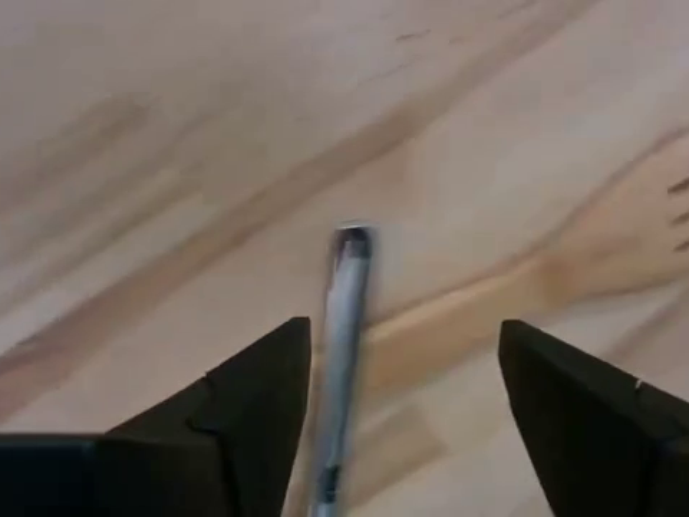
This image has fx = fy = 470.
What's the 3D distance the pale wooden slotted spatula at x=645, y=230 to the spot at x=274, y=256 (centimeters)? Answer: 16.0 cm
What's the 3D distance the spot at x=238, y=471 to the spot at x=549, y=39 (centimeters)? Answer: 17.1 cm
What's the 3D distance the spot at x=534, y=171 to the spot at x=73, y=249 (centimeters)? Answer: 16.0 cm
